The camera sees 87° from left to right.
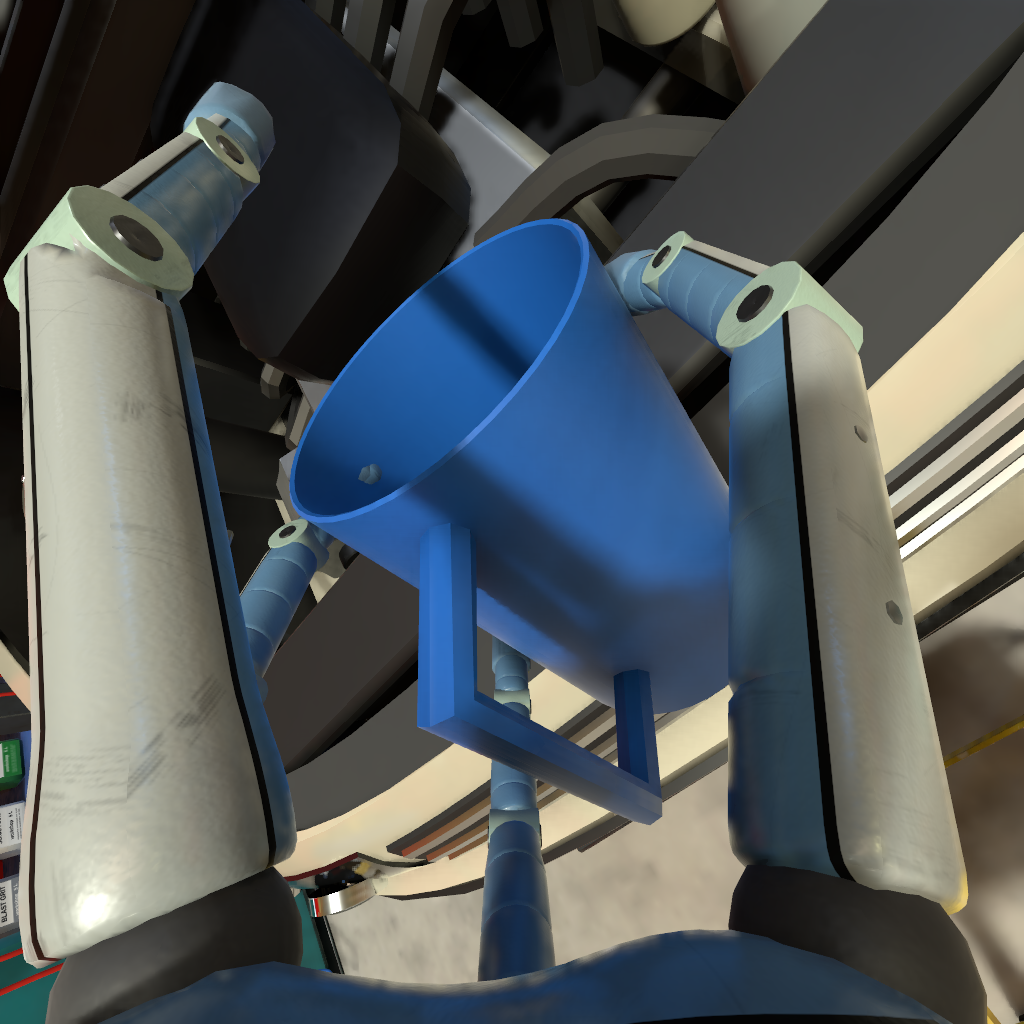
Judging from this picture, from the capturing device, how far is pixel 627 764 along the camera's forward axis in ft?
0.481

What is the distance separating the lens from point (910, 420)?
0.943ft

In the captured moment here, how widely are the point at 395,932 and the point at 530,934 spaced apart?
5.272 ft

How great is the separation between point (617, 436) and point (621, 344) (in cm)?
2.0

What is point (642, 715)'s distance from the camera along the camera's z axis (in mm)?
155

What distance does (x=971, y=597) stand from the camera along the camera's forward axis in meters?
0.386

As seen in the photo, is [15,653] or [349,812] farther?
[15,653]

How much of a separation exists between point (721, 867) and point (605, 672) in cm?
101.5

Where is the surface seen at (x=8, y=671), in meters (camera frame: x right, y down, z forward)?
(-0.686, 0.217, 0.734)

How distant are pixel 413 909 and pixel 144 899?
1622mm

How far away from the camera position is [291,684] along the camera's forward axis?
0.560 metres

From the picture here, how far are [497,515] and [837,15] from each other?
413 millimetres

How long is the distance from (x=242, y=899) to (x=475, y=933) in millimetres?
1498

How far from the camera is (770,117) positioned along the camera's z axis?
13.30 inches

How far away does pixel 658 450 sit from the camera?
5.13 inches

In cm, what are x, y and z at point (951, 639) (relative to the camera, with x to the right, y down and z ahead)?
(64.9, 18.8, 79.5)

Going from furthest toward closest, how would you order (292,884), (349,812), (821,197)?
(292,884) > (349,812) > (821,197)

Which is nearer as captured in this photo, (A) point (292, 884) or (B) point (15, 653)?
(A) point (292, 884)

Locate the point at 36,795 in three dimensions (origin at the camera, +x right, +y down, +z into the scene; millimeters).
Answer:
(-32, 19, 36)

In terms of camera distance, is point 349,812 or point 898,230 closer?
point 898,230

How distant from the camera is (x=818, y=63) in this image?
325 millimetres

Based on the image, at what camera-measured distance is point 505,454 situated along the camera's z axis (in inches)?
4.14

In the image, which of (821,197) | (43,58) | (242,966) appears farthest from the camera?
(43,58)
